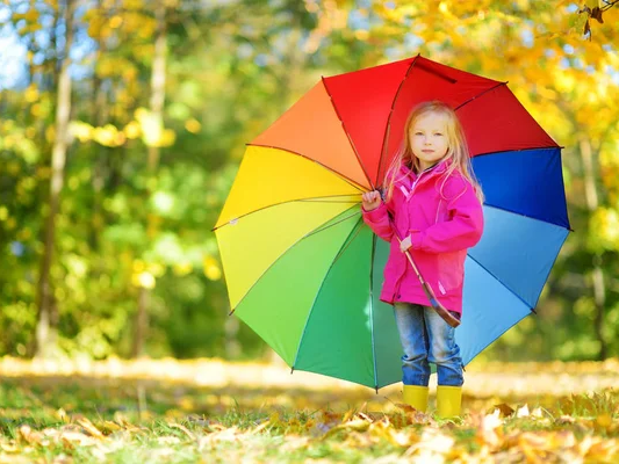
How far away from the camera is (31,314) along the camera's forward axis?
386 inches

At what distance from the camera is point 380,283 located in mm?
4000

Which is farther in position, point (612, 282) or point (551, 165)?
point (612, 282)

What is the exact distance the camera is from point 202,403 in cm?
625

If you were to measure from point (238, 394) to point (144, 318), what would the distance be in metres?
4.03

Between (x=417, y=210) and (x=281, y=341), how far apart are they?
3.31ft

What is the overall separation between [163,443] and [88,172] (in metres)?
8.43

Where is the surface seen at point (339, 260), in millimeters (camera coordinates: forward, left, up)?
(3926, -156, -147)

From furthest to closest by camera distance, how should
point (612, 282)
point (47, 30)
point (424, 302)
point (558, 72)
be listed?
point (612, 282), point (47, 30), point (558, 72), point (424, 302)

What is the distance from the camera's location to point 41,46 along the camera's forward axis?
297 inches

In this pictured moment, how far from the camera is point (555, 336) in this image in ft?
58.5

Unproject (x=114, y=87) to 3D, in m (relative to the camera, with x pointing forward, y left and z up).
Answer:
(12.65, 3.24, 2.40)

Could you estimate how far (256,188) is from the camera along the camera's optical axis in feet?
13.0

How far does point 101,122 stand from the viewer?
1180 centimetres

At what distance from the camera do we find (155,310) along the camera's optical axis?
1560 centimetres

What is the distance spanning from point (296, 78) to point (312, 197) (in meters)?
8.69

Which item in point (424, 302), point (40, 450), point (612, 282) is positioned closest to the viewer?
point (40, 450)

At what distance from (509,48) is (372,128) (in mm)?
2018

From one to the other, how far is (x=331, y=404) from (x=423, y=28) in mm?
3496

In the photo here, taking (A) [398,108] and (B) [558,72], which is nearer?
(A) [398,108]

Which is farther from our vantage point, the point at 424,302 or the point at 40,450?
the point at 424,302

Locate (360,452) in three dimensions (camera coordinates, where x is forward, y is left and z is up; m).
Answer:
(2.52, -0.17, -0.73)

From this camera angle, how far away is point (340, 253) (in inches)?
154
